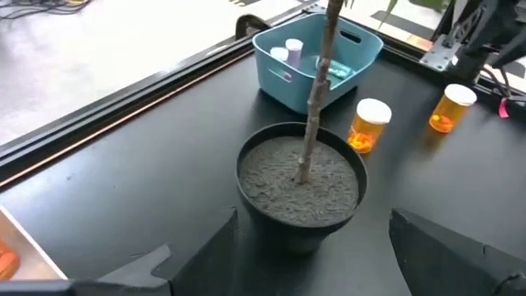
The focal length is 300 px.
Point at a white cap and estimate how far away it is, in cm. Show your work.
Position in the image: (373, 110)
Endpoints: (356, 105), (390, 117)
Size in the image = √((390 − 356)² + (117 − 105)²) = 36 px
Real size ≈ 4.7 cm
Distance from the camera = focal length × real size ÷ size in the image = 300 × 4.7 ÷ 36 = 39.2 cm
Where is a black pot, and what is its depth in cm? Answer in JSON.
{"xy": [293, 238], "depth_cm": 25.8}
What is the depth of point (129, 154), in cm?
37.3
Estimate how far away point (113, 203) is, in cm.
32.5
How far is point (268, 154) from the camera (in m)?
0.292
